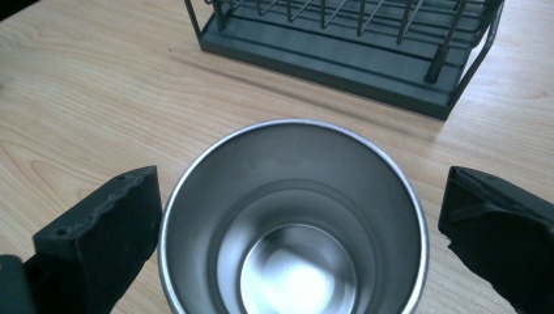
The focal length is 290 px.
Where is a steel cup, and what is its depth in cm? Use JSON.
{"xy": [294, 223], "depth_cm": 13.7}
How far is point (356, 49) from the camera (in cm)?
22.7
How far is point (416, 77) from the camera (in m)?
0.21
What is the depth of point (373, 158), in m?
0.10
